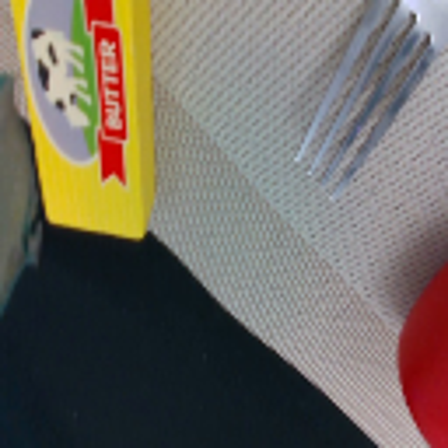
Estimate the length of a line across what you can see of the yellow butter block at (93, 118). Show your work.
Physical size ≈ 3.5 cm
Edges: (34, 120), (153, 116)
Size in pixels = √((153 − 34)² + (120 − 116)²) = 119 px
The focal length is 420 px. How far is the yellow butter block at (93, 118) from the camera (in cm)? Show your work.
Depth = focal length × physical size ÷ size in pixels = 420 × 3.5 ÷ 119 = 12.4 cm
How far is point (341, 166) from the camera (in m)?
0.145
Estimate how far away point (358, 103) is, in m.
0.134
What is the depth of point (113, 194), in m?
0.141
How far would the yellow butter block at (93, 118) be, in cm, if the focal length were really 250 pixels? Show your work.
Depth = focal length × physical size ÷ size in pixels = 250 × 3.5 ÷ 119 = 7.4 cm
